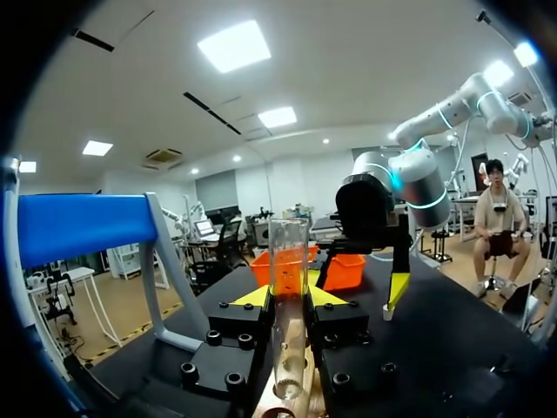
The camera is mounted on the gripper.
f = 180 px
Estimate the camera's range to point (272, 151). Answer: Its depth is about 461.3 centimetres.
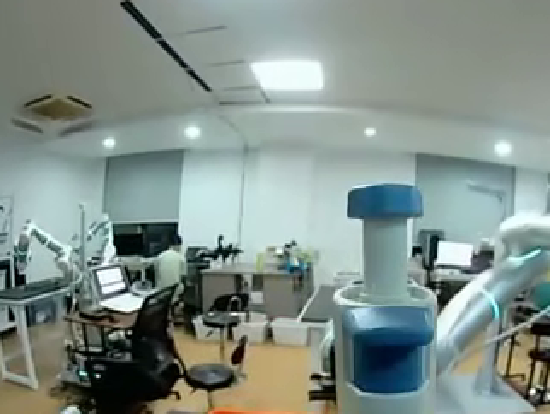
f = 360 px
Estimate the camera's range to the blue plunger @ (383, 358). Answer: Its depth is about 6.8 centimetres.
